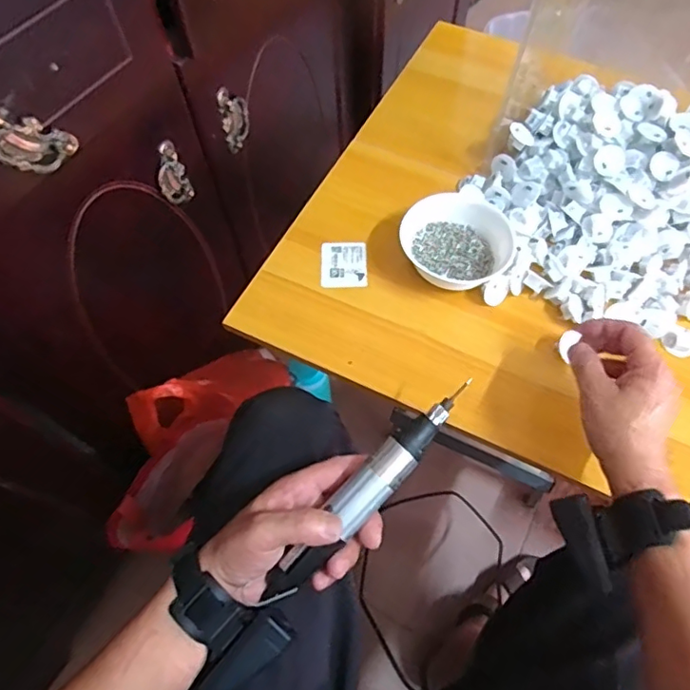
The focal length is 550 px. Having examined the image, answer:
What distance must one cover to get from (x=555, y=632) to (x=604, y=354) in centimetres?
23.8

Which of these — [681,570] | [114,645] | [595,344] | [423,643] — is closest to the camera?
[681,570]

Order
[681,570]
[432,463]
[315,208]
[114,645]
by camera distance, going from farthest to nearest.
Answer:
[432,463], [315,208], [114,645], [681,570]

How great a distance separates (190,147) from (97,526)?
19.14 inches

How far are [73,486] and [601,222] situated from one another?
0.663 meters

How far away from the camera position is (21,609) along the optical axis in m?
0.669

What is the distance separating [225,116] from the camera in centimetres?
64.8

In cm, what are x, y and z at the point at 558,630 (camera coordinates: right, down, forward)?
(18.0, 23.9, 47.1)

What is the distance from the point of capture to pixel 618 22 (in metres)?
0.580

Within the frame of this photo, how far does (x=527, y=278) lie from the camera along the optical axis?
1.850 ft

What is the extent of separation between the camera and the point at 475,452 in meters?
0.909

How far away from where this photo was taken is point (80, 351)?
62.5 cm

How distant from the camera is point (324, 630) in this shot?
48.2 centimetres

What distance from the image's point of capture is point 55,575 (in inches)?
27.55

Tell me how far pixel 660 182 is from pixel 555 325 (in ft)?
0.651

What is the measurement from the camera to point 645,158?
57.1cm

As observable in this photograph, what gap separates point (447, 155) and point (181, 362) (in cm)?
46.8

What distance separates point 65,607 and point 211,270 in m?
0.462

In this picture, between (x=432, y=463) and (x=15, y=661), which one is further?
(x=432, y=463)

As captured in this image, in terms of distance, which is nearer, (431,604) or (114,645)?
(114,645)

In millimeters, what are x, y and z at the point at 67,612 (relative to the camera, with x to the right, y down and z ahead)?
(-350, 336, 745)

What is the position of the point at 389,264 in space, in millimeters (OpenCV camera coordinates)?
(48, -88, 591)

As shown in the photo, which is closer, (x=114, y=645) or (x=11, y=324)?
(x=114, y=645)
